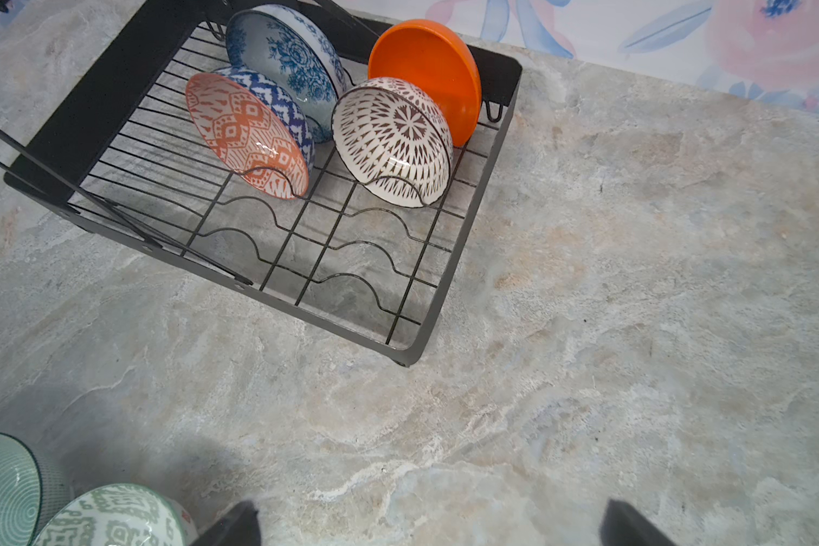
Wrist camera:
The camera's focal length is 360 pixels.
**Question:** Going 100 mm along the direction the fingers point: short of the dish rack located at x=349, y=260 still? (Y/N)
**Answer:** Y

**Question:** Left or right of the claw is the blue-patterned bowl located at x=273, y=40?
**Answer:** Left

**Question:** How far to the side of the end effector does the plain orange bowl located at x=421, y=54 lie?
**Answer:** 4 mm left

**Question:** how far should the hand go to the side and up or down to be in front of the white lattice bowl located at x=392, y=135
**Answer:** 34 mm left; 72 mm up

